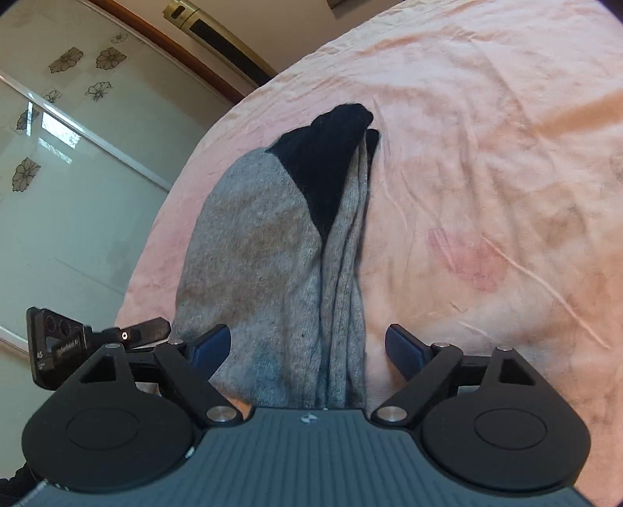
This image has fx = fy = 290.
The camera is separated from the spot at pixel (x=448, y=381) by 7 centimetres.
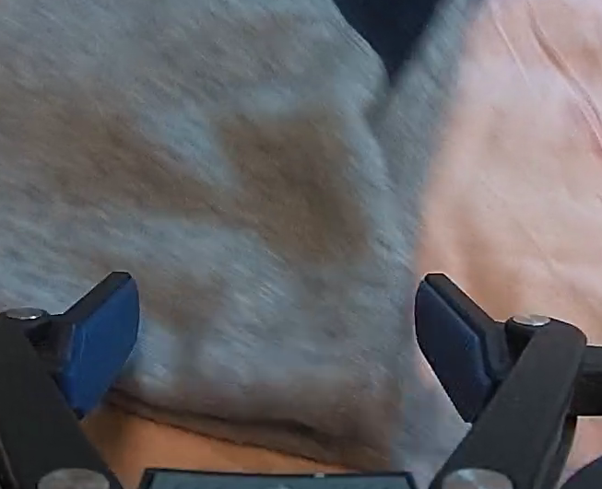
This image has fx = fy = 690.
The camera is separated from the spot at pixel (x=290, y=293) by 17 centimetres.
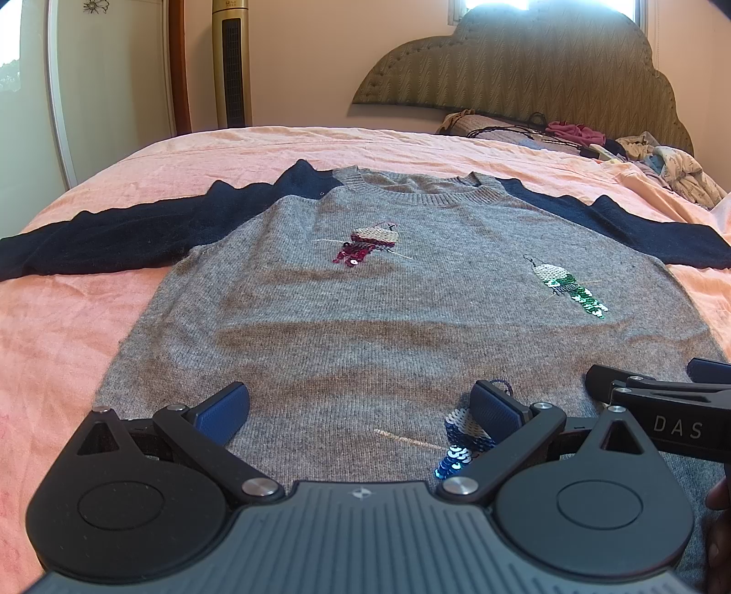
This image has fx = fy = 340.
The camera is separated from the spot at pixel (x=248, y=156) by 44 centimetres.
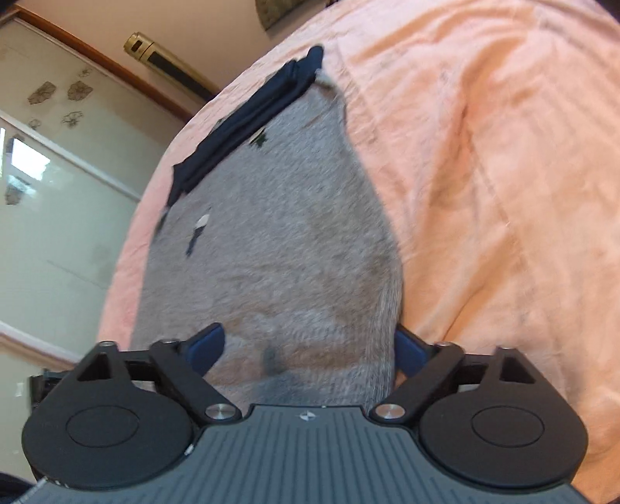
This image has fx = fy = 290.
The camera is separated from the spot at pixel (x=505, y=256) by 12 centimetres.
